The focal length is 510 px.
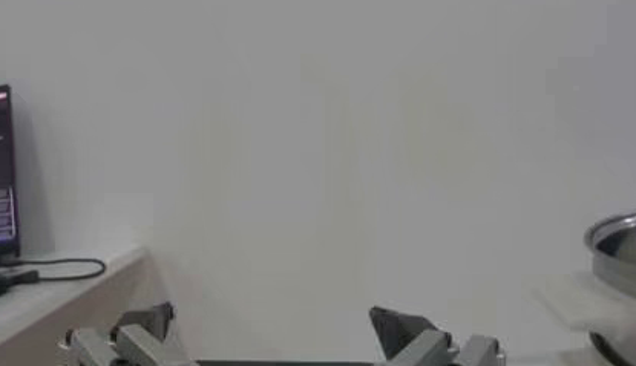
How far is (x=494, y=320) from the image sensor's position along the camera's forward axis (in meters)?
0.677

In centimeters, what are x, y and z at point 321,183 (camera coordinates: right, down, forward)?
(0.2, 0.0, 68.7)

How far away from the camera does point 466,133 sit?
66.8cm

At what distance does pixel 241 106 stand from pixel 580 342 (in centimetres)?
52.6

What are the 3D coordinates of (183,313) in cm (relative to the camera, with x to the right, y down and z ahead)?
(-19.8, 19.0, 71.4)

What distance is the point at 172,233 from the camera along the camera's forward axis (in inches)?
27.91

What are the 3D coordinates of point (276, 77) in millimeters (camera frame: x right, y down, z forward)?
(-58, -143, 685)

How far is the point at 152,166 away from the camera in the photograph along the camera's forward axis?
2.318 ft

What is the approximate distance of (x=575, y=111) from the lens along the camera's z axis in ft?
2.146

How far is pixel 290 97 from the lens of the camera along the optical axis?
2.247 ft

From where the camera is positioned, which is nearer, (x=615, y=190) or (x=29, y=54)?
(x=615, y=190)

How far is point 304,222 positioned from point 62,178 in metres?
0.372

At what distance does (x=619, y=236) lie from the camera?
451 millimetres

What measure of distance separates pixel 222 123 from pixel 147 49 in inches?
6.05

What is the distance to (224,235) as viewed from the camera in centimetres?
70.3

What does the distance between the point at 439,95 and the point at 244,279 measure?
0.358m

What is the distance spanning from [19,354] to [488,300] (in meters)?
0.703

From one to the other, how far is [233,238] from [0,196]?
0.351 meters

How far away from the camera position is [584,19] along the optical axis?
64.7cm

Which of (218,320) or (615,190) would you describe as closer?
(615,190)
